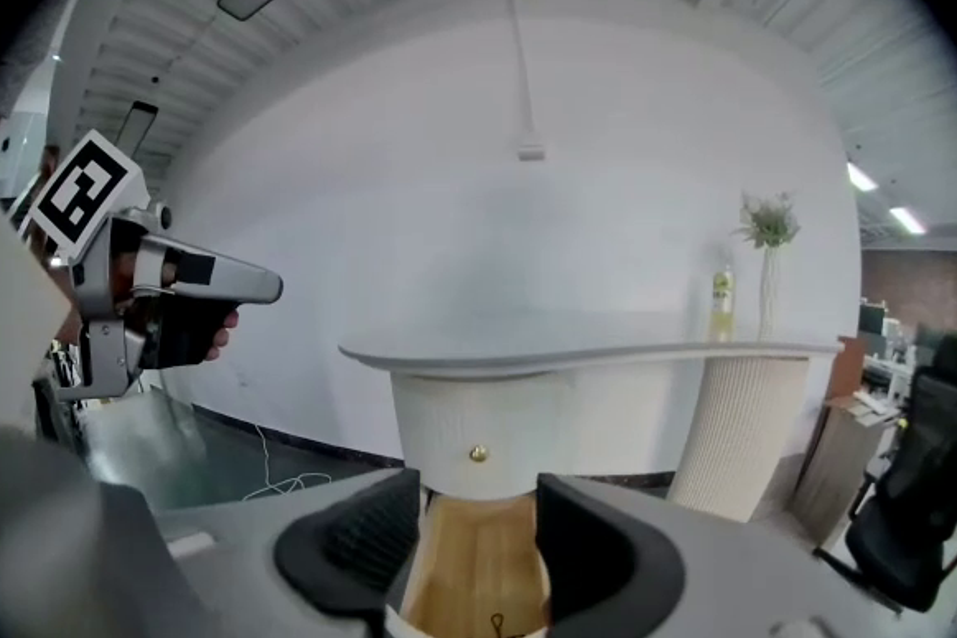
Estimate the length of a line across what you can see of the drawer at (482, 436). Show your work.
Real span ≈ 28.9 cm
Opposite edges: (401, 436), (562, 436)
Span in pixels = 562 − 401 = 161 px
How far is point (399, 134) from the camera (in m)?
0.773
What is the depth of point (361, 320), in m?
0.977
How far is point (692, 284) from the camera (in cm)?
72.0
